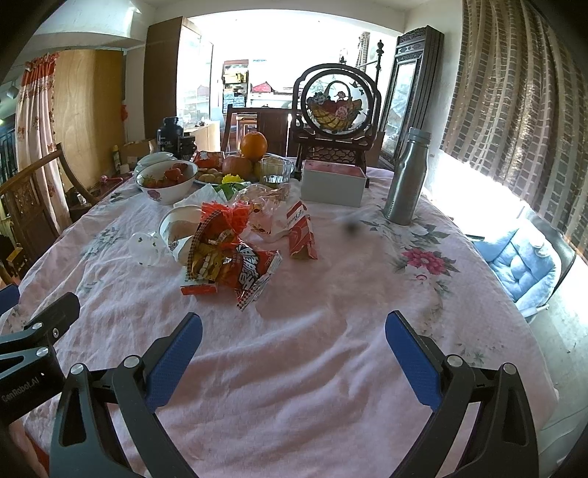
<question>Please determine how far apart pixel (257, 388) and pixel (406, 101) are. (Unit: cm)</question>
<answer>211.2 cm</answer>
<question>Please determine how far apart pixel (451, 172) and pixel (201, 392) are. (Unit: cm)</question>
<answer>165.9 cm</answer>
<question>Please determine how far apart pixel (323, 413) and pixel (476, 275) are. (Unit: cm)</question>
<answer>37.0 cm</answer>
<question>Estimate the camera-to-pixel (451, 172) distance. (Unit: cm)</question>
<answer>118.8 cm</answer>
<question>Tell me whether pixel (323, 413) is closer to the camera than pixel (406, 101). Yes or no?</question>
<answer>Yes</answer>
